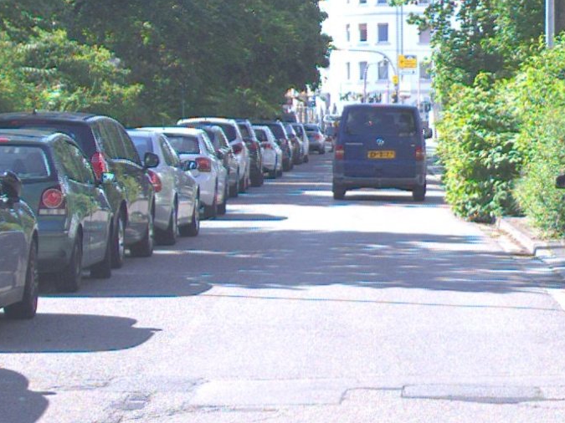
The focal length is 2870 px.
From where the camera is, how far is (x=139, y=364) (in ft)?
59.6

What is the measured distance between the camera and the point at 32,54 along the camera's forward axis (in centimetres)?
4312

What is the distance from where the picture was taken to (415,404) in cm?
1569

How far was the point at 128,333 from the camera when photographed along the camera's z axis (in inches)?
810

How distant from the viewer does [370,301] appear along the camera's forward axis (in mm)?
24712

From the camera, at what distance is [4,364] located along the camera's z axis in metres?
18.2

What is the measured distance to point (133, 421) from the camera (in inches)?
588

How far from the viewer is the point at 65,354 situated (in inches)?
751

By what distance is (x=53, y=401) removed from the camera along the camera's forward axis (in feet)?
51.9
